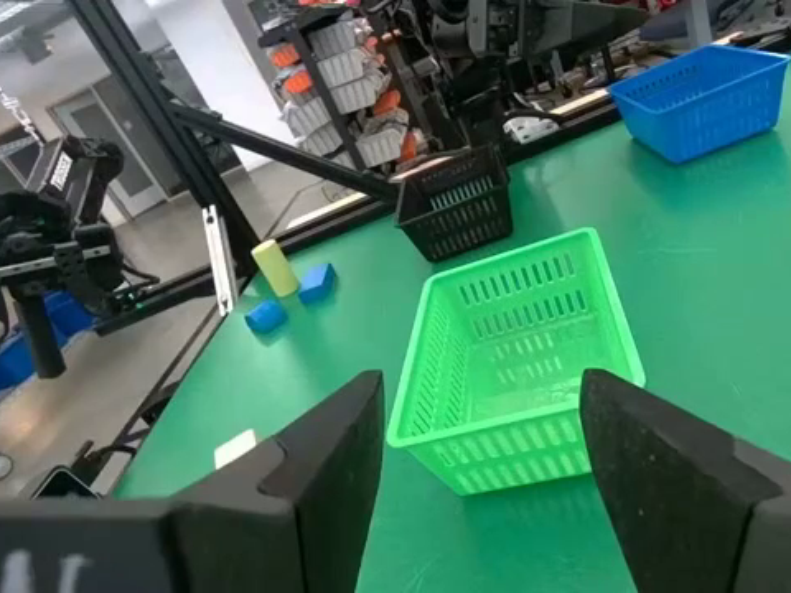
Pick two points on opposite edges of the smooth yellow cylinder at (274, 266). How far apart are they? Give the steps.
Actual span ~ 6.2 cm
Edge pixels: (261, 244), (291, 294)
Span in the image = sqrt((291 - 261)**2 + (294 - 244)**2) = 58 px
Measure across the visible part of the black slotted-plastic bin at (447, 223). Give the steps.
Actual span ~ 9.8 cm
Edge pixels: (400, 226), (506, 186)
Span in the image = sqrt((506 - 400)**2 + (226 - 186)**2) = 113 px
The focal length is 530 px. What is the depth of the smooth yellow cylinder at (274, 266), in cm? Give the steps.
Distance from the camera = focal length * actual span / span in the image = 530 * 6.2 / 58 = 56.7 cm
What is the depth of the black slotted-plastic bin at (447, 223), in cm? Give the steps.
Distance from the camera = focal length * actual span / span in the image = 530 * 9.8 / 113 = 46.0 cm
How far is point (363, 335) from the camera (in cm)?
45.0
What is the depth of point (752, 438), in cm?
22.8
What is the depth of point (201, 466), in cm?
38.4
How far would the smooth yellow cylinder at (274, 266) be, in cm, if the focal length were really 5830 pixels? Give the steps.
Distance from the camera = focal length * actual span / span in the image = 5830 * 6.2 / 58 = 623.2 cm
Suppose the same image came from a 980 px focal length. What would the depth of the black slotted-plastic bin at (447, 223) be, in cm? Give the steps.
Distance from the camera = focal length * actual span / span in the image = 980 * 9.8 / 113 = 85.0 cm
